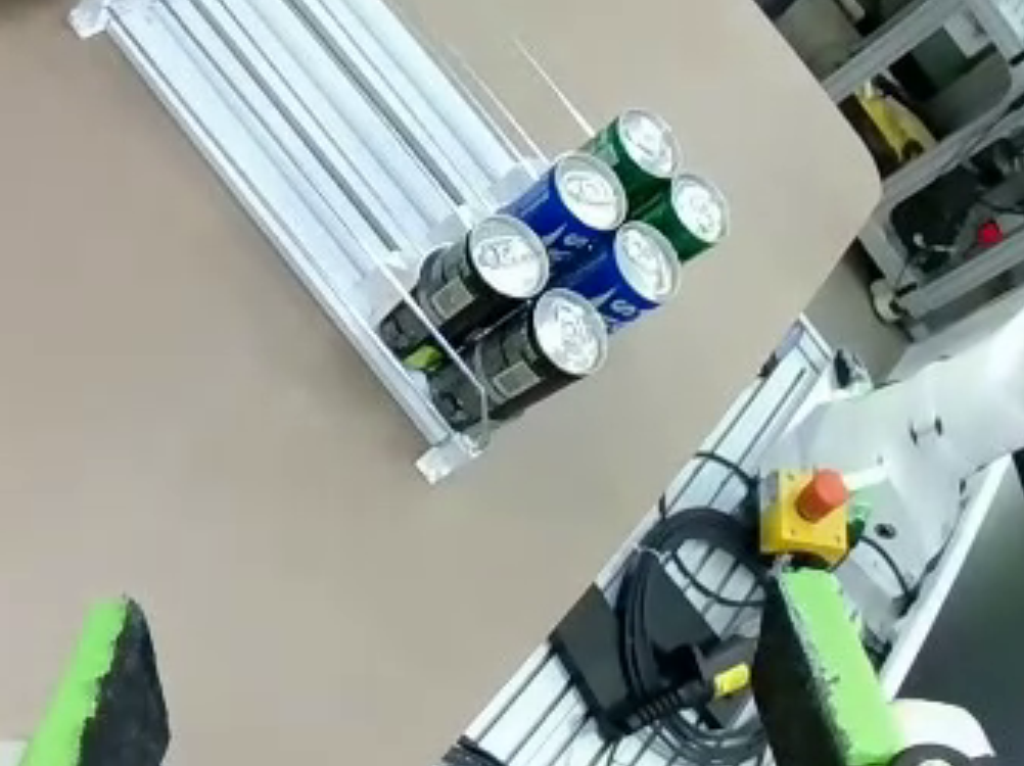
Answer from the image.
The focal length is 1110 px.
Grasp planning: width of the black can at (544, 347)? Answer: 4.9 centimetres
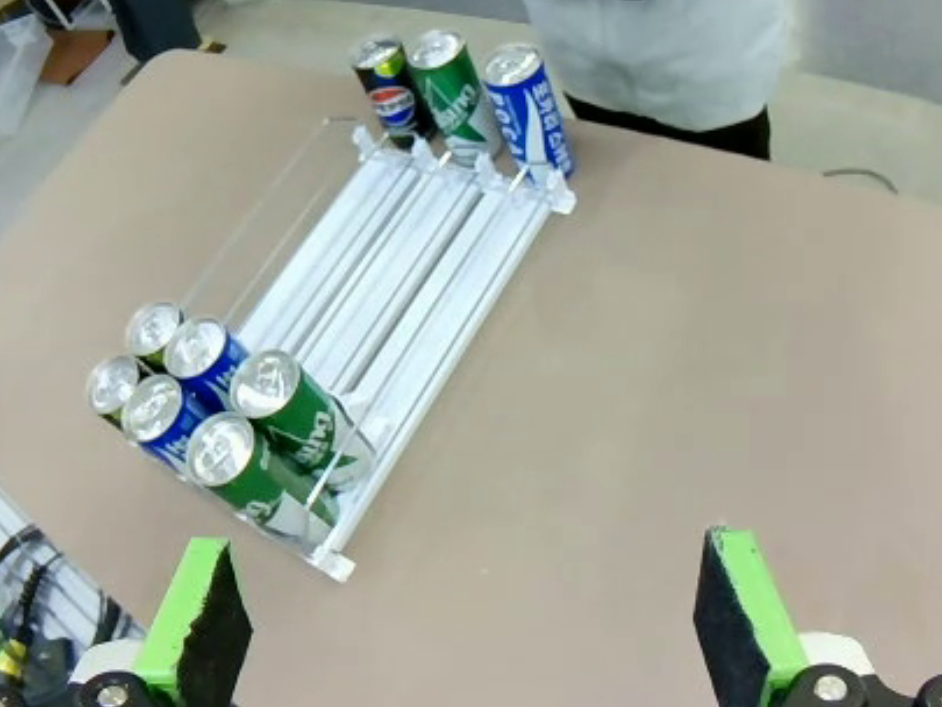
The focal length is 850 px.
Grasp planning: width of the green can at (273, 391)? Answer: 5.1 centimetres
